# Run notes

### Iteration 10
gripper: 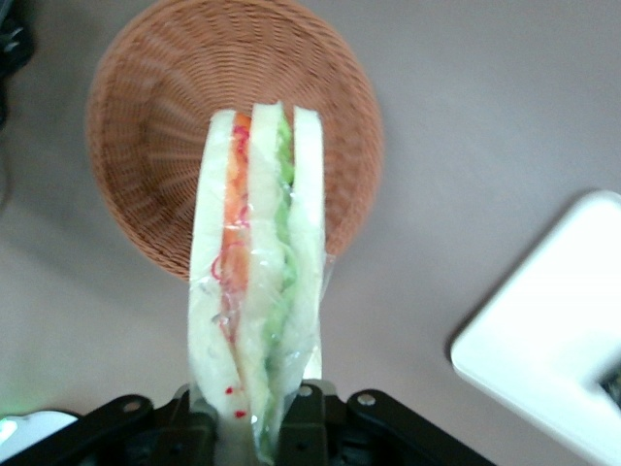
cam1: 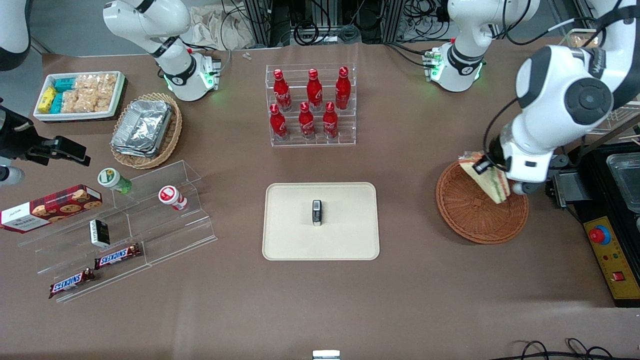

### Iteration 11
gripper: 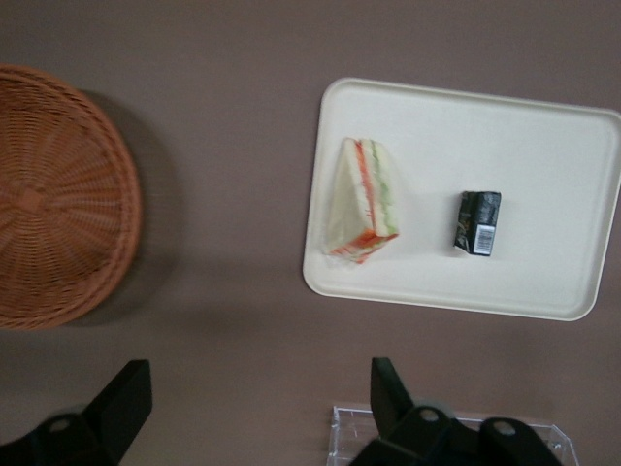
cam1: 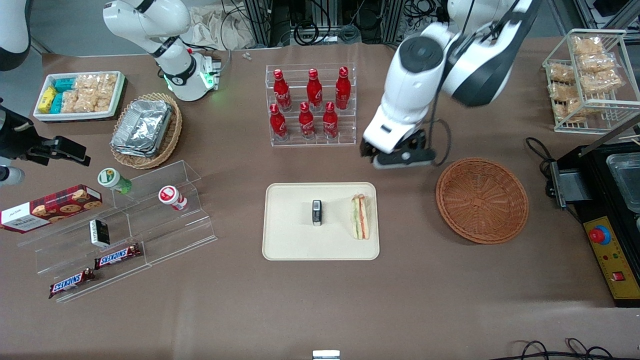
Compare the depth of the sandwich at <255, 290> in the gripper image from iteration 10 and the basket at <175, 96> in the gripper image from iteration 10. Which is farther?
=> the basket
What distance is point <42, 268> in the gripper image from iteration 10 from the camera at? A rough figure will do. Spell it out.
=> four hundred eighty-four millimetres
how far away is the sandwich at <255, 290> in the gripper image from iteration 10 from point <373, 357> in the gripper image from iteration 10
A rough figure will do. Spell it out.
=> four hundred ten millimetres
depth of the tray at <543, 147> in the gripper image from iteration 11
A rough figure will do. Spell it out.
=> four hundred sixty millimetres
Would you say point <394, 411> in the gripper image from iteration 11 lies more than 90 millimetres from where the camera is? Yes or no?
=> yes
